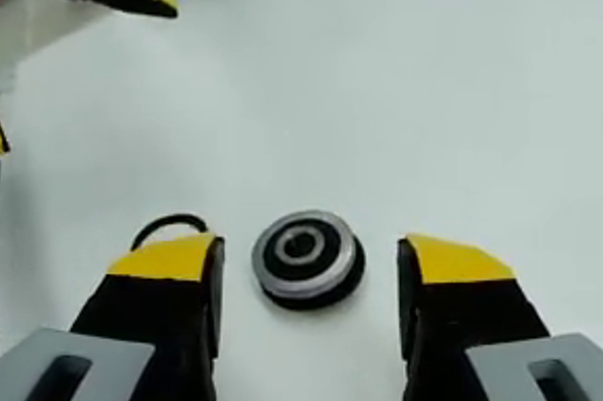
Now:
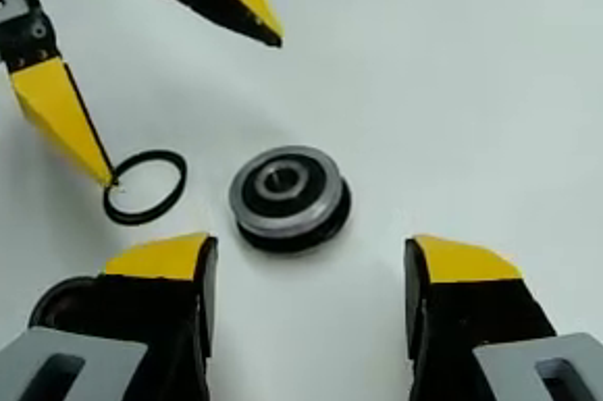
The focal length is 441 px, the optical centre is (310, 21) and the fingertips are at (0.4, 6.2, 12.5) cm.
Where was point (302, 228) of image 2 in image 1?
[319, 289]
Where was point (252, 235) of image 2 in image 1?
[272, 295]
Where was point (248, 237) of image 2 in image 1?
[268, 296]
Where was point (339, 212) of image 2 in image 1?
[354, 273]
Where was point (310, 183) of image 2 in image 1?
[327, 248]
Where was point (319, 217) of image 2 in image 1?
[335, 278]
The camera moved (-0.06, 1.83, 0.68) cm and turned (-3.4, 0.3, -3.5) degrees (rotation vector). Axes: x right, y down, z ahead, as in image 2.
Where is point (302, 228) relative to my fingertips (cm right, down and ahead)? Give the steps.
Match in image 1: (319, 289)
Lens distortion: too large to triangulate
Estimated depth ≈ 13.7 cm
Right of the camera ≈ -0.3 cm
Down from the camera ≈ 7.0 cm
Offset = (right, down, depth) − fingertips = (-0.3, 7.0, 13.7) − (0.4, 6.2, 12.5) = (-0.7, 0.8, 1.2) cm
Is that point where the fingertips would close? maybe
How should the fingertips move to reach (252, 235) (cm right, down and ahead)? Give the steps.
Match in image 1: (272, 295)
Lens distortion: too large to triangulate
Estimated depth ≈ 14.4 cm
Right of the camera ≈ -2.1 cm
Down from the camera ≈ 7.7 cm
Offset = (right, down, depth) − fingertips = (-2.1, 7.7, 14.4) − (0.4, 6.2, 12.5) = (-2.5, 1.5, 1.9) cm
Is that point where the fingertips would close? no
